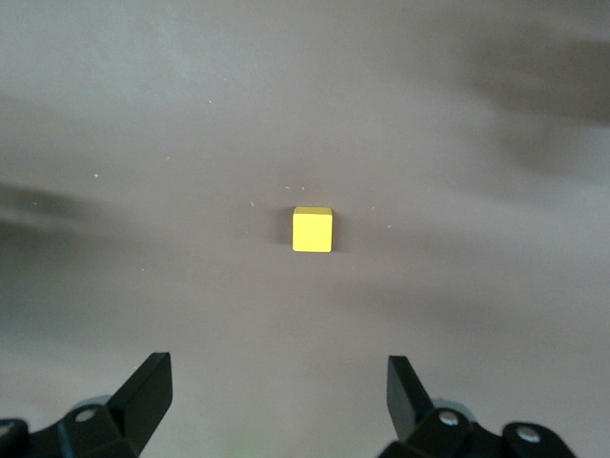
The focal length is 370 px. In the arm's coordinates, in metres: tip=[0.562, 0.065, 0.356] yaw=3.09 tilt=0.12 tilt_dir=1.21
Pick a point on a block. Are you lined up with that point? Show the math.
Block: at (313, 230)
Spot straight below the gripper: (305, 222)
Gap right in the picture ≈ 0.011 m
Gap up in the picture ≈ -0.010 m
Picture right, in the arm's axes = (cos(yaw), sin(yaw)) = (cos(3.09), sin(3.09)) = (-0.999, 0.052)
Picture up, in the arm's axes = (-sin(yaw), cos(yaw)) = (-0.052, -0.999)
Move = gap right · picture right + gap up · picture up = 0.011 · (-0.999, 0.052) + (-0.010) · (-0.052, -0.999) = (-0.010, 0.011) m
Target = tip + move = (0.562, 0.065) + (-0.010, 0.011) = (0.552, 0.076) m
Length of the move = √((-0.010)² + 0.011²) = 0.015 m
Lined up (within 0.02 m)? 0.015 < 0.02, so yes
